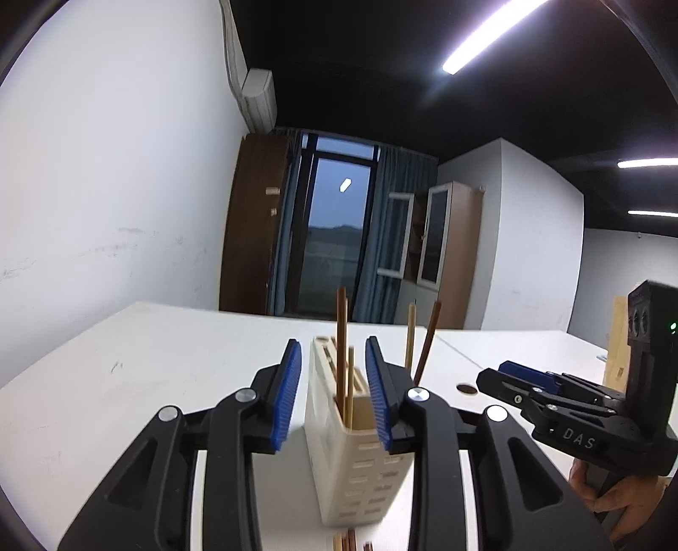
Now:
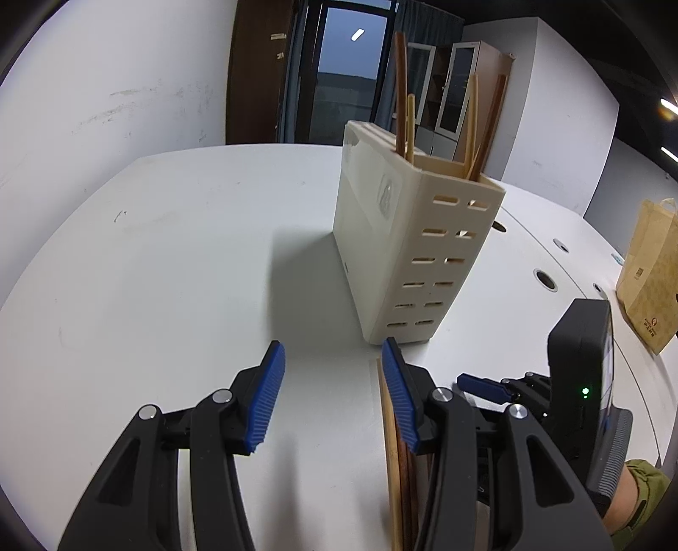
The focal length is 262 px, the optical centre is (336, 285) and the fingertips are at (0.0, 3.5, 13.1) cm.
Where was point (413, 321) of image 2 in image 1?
[362, 511]
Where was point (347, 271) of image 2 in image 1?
[312, 464]
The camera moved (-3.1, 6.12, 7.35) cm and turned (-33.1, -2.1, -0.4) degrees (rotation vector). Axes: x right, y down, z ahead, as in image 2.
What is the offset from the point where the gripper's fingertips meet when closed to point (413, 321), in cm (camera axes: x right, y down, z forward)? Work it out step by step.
Match in image 1: (362, 511)
Lens distortion: large, but it mostly cancels out here
With the camera's turn undone = (362, 511) rotated by (33.1, 2.1, 0.4) degrees = (364, 321)
Parallax in x = 364 − 413 = -49 px
Pixels from centre = 364 − 336 = 28 px
Depth = (focal length × move right − pixels from centre × move ahead) / parallax = (262 × (-3.1) − 28 × 7.35) / (-49) = (-812.2 − 205.8) / (-49) = -1018 / (-49) = 20.8 cm
Right of the camera ≈ 6.4 cm
Down from the camera ≈ 3.0 cm
Offset = (right, down, depth) − fingertips = (6.4, 3.0, 20.8) − (0.0, 3.5, 13.1) = (6.4, -0.5, 7.7) cm
Between the fingers? no
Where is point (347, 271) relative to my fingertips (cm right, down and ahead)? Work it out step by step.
Match in image 1: (312, 464)
Lens distortion: too large to triangulate
Depth by eye ≈ 27.9 cm
Right of the camera = (x − centre x) × depth / focal length = (347 − 336) × 27.9 / 262 = 1.2 cm
Down from the camera = (y − centre y) × depth / focal length = (271 − 285) × 27.9 / 262 = -1.5 cm
Offset = (right, down, depth) − fingertips = (1.2, -1.5, 27.9) − (0.0, 3.5, 13.1) = (1.2, -5.0, 14.8) cm
Between the fingers? no
